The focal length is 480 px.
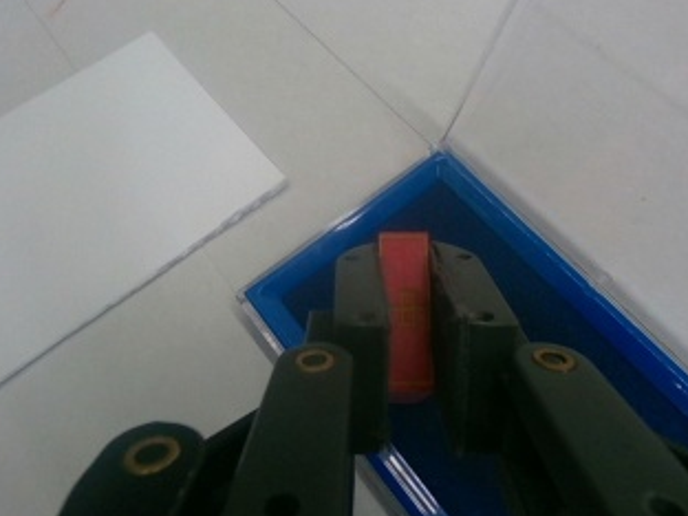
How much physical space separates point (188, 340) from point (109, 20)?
6.40 inches

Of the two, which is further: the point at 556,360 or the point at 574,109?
the point at 574,109

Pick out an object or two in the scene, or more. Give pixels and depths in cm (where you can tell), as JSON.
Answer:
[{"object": "blue tray", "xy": [576, 314], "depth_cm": 13.8}, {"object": "clear lid", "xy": [667, 135]}]

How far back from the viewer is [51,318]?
0.166 m

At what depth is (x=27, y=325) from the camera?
166mm

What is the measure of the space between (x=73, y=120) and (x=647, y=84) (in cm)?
23.4

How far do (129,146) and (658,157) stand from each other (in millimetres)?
204

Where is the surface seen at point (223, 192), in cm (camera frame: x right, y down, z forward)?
(-4.5, -2.4, 18.1)

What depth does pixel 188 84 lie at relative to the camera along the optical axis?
20.4 cm

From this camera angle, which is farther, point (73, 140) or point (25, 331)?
point (73, 140)

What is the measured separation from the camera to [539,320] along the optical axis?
0.138 m

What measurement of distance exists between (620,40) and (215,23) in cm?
17.7

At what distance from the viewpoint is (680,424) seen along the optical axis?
0.406ft

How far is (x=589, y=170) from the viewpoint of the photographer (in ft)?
0.569

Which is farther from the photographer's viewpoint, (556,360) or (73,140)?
(73,140)

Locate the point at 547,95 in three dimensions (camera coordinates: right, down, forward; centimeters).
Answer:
(8.2, -6.5, 18.8)

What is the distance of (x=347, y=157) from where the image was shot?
18.4 cm

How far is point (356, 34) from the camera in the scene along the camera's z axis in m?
0.210
